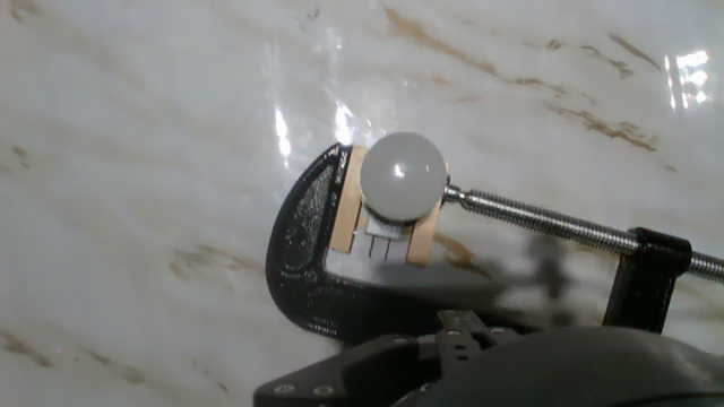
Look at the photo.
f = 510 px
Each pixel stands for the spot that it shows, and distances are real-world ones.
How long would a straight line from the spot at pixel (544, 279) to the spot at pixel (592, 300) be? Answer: 1.6 inches
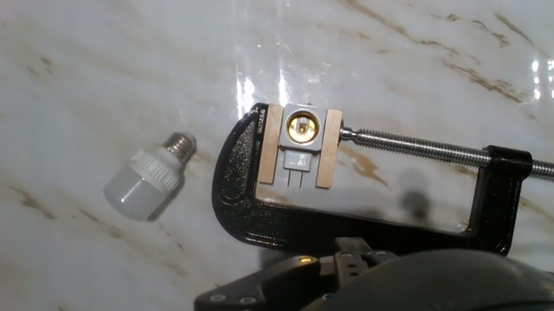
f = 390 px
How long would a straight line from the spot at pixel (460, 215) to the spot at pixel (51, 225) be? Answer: 16.2 inches
